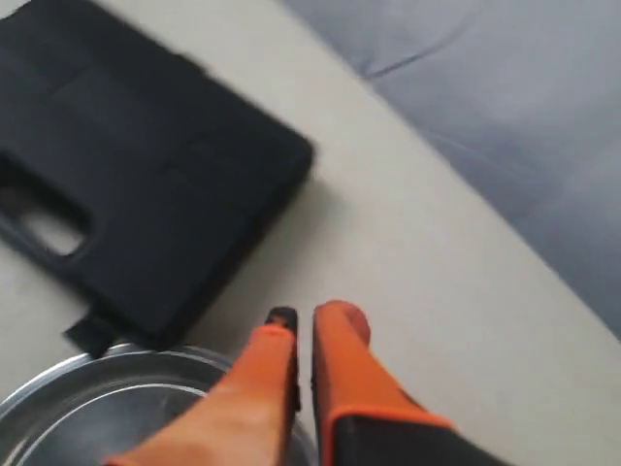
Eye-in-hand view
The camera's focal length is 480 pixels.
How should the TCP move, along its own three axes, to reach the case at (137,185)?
4.8 in to the left, 1.3 in down, 9.3 in forward
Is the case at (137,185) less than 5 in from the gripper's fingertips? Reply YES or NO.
NO
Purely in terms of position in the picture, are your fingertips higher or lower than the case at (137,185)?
lower
